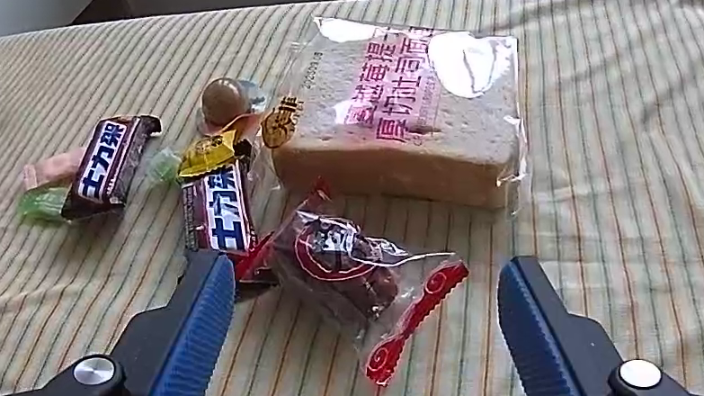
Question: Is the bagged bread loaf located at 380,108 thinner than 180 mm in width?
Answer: Yes.

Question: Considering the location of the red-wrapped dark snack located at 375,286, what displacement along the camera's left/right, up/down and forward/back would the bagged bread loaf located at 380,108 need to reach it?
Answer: 3 mm left, 62 mm down, 48 mm back.

